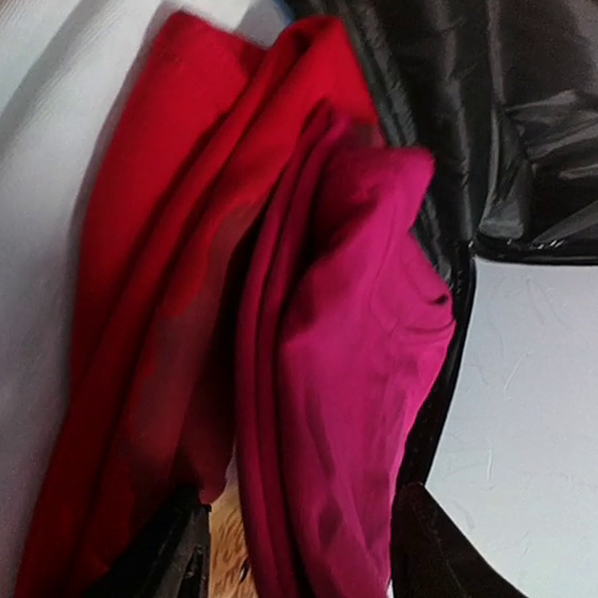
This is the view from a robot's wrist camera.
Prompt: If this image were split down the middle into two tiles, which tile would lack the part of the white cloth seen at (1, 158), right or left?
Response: right

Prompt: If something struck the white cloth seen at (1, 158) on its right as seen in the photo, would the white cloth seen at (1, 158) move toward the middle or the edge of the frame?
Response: the edge

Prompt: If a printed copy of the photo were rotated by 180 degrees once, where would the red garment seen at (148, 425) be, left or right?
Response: right

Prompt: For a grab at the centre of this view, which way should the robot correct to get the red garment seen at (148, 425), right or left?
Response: left

